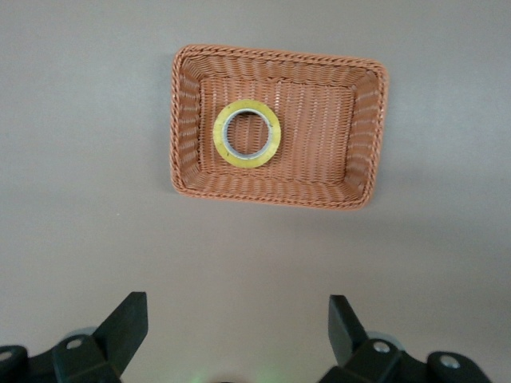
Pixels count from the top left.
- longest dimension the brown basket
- roughly 0.343 m
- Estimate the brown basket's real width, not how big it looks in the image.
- roughly 0.245 m
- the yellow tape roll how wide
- roughly 0.111 m
